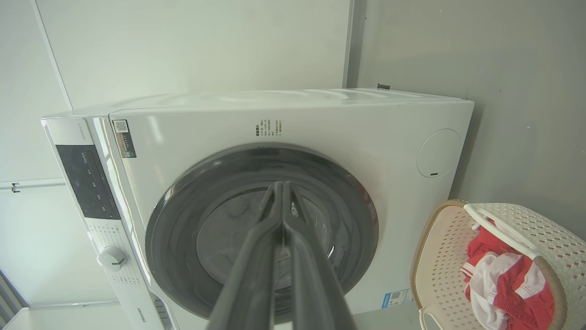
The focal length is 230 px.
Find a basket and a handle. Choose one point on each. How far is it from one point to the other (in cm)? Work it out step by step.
Basket: at (509, 217), depth ≈ 31.5 cm
Handle: at (529, 251), depth ≈ 24.5 cm
Offset across the image ≈ 5.2 cm
Depth offset = 31.5 − 24.5 = 7.0 cm
Distance = √(offset across the image² + depth offset²) = √(5.2² + 7.0²) = 8.7 cm
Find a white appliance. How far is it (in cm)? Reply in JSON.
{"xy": [385, 134], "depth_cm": 44.4}
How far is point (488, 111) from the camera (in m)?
0.454
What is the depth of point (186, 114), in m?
0.379
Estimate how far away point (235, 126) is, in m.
0.400
